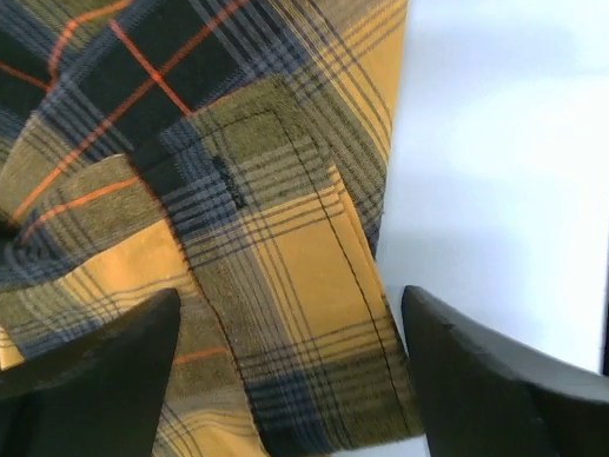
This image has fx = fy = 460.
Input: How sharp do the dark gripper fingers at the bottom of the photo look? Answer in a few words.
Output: Blurry and out of focus
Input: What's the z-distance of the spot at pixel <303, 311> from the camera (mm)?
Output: 151 mm
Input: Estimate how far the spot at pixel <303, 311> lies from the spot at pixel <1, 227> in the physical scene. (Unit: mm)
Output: 129 mm
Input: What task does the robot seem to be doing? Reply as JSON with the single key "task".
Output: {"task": "handling a plaid cloth"}
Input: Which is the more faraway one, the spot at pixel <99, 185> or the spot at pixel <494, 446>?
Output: the spot at pixel <99, 185>
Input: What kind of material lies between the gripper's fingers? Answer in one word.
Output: Fabric
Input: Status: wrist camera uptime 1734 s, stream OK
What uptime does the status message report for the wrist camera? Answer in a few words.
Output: 1734 s
